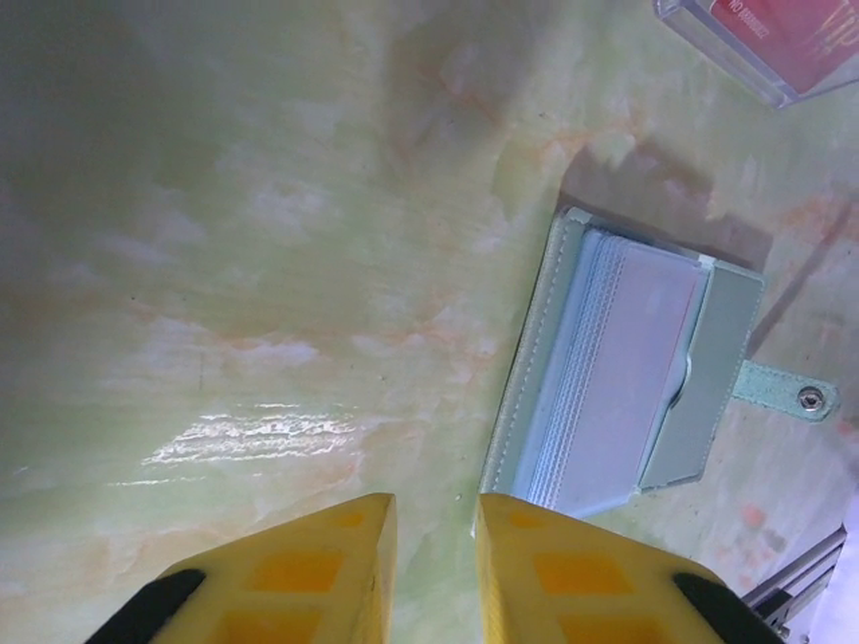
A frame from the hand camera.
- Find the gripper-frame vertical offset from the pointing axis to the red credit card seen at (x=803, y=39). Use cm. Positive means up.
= 6.9
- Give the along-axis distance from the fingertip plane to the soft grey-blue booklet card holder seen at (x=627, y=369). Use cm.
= 7.9
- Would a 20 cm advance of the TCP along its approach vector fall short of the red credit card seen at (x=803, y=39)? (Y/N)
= N
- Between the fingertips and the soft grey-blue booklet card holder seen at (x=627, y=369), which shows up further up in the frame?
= the soft grey-blue booklet card holder seen at (x=627, y=369)
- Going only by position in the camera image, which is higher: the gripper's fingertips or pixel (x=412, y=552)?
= the gripper's fingertips
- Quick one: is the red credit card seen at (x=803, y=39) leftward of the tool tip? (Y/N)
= N
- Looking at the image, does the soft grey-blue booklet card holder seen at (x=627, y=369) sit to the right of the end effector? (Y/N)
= Y
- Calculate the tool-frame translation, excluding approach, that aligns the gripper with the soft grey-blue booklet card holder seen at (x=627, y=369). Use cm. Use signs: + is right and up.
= (6.4, -2.8)
